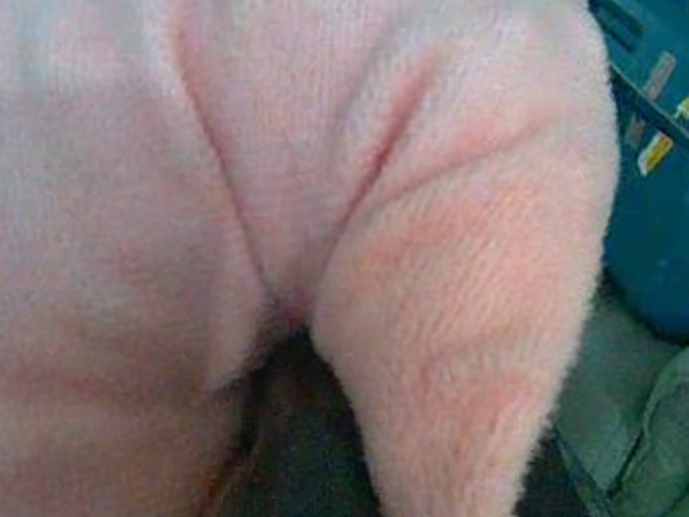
### i need the depth for the surface at column 75, row 55
Roughly is fine.
Its depth is about 0.09 metres.

### How far does the surface at column 264, row 319 lie from the point of view of this shot? Roughly is fine.
0.08 metres or so.

### At what distance from the camera does the surface at column 444, row 112 appear? Roughly is fine.
Roughly 0.07 metres from the viewpoint.

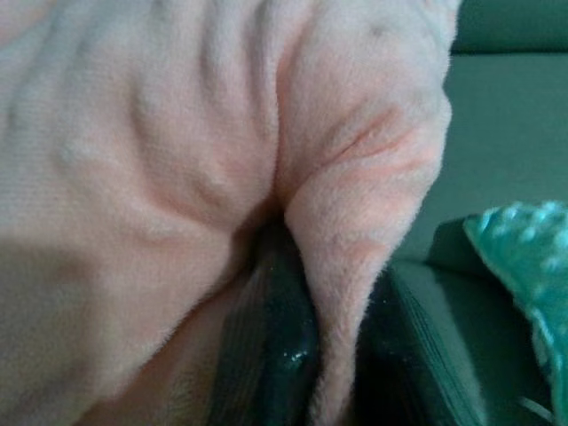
### i need the depth for the surface at column 536, row 115
Roughly is fine.
Its depth is about 0.37 metres.

### How far does the surface at column 519, row 125 lie from the point of view of this shot? Roughly is fine.
0.36 metres or so.

### At what distance from the camera does the surface at column 482, row 153 appear? Roughly is fine.
Roughly 0.35 metres from the viewpoint.

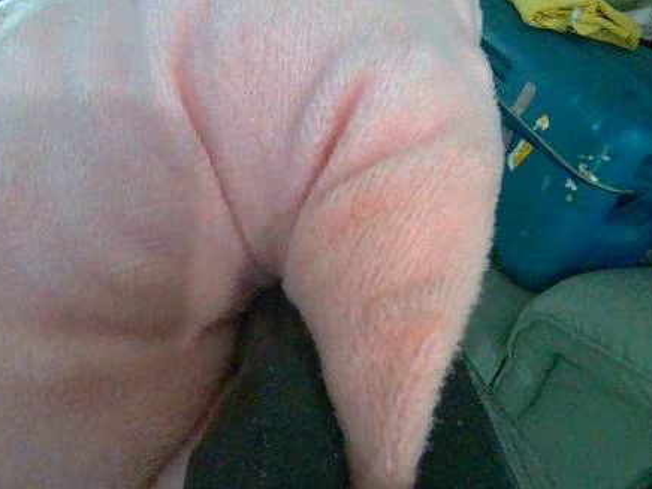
### i need the depth for the surface at column 534, row 124
Roughly is fine.
Its depth is about 0.81 metres.

### How far does the surface at column 226, row 353 lie from the point of view of this shot? Roughly is fine.
0.08 metres or so.

### At what distance from the camera does the surface at column 592, row 23 appear? Roughly is fine.
Roughly 0.88 metres from the viewpoint.

